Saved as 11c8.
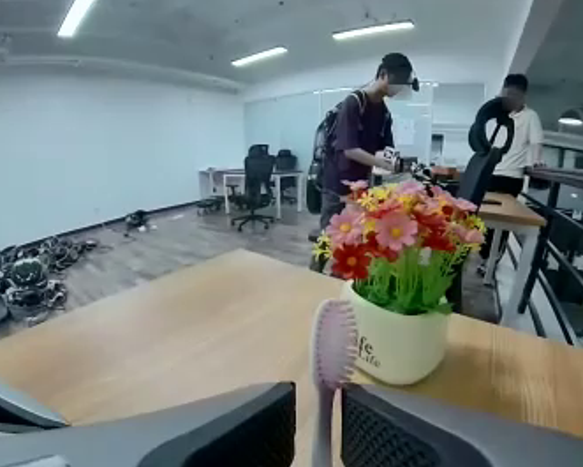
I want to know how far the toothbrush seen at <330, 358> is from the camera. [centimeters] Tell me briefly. Roughly 9.9 centimeters from the viewpoint.
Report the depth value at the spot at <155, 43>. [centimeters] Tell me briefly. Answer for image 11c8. I'd say 403.6 centimeters.
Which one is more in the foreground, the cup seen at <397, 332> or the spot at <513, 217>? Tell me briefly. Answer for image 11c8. I'd say the cup seen at <397, 332>.
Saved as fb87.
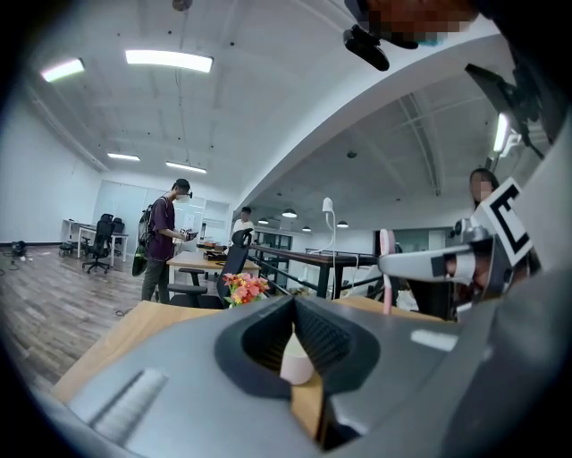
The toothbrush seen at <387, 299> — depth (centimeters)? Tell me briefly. Approximately 13.1 centimeters.
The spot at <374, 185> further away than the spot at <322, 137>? yes
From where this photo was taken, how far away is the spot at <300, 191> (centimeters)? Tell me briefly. The spot at <300, 191> sits about 510.6 centimeters away.
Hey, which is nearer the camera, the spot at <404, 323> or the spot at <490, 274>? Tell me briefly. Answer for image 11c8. It's the spot at <404, 323>.
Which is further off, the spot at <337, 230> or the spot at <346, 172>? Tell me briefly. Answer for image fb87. That's the spot at <337, 230>.
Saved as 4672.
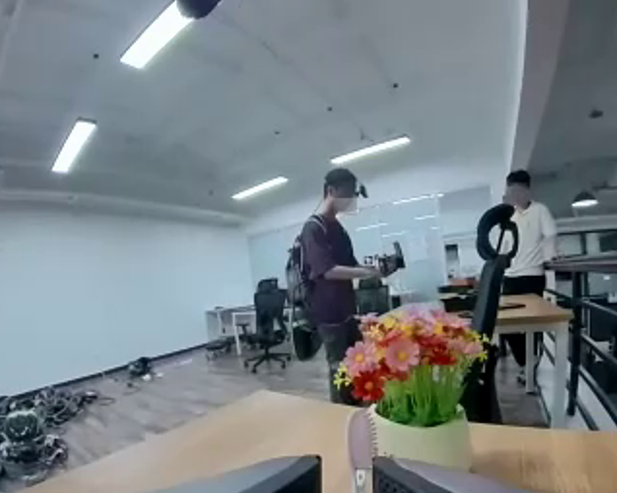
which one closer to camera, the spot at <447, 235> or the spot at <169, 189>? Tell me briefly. The closer one is the spot at <447, 235>.
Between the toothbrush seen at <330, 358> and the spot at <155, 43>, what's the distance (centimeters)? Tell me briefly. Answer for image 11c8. roughly 579.1 centimeters
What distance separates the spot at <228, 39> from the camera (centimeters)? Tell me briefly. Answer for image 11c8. 484.7 centimeters from the camera.
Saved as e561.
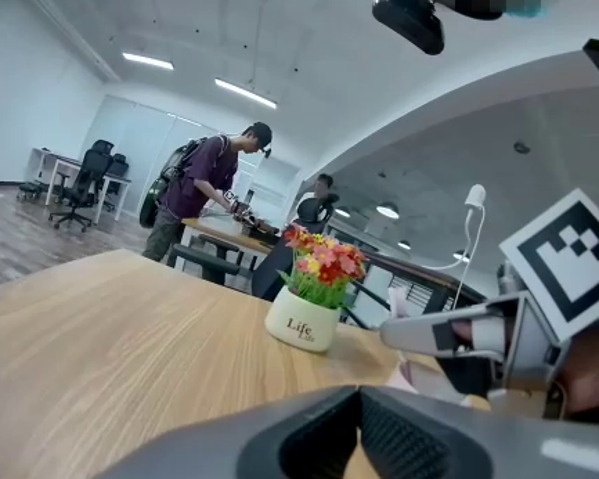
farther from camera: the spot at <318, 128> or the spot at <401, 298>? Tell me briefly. The spot at <318, 128> is further.
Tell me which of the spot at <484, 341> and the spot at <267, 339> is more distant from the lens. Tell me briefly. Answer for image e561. The spot at <267, 339>.
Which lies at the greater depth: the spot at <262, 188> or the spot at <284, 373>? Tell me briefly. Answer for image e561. The spot at <262, 188>.
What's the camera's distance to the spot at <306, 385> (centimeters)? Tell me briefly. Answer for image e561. Depth: 22.1 centimeters.
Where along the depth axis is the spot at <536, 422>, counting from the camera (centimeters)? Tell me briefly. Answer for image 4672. I'd estimate 123.3 centimeters.
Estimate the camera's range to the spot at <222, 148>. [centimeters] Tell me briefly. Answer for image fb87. I'd estimate 338.3 centimeters.
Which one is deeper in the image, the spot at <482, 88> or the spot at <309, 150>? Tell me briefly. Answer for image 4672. The spot at <309, 150> sits farther back.
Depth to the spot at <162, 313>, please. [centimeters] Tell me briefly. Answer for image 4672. Somewhere near 510.9 centimeters.
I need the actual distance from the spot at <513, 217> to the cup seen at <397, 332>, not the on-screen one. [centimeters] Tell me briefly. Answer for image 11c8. approx 110.1 centimeters
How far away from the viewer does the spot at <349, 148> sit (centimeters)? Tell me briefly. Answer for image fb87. Around 271.5 centimeters.
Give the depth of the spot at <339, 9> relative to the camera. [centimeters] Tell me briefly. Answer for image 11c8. 370.7 centimeters, roughly.
